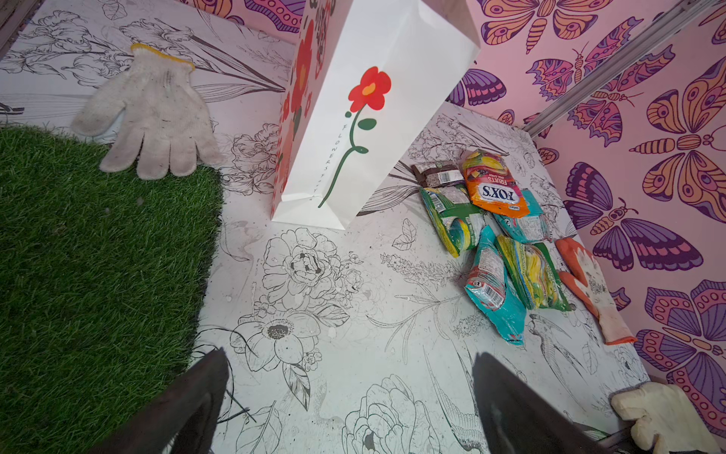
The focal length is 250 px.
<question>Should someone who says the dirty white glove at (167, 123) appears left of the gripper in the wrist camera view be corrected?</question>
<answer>no</answer>
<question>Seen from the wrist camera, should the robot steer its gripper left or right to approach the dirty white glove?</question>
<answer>left</answer>
